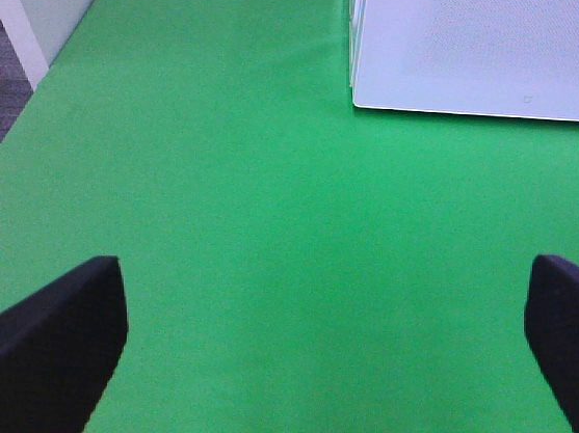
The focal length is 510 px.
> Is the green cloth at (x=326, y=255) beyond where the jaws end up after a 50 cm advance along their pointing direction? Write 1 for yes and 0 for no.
0
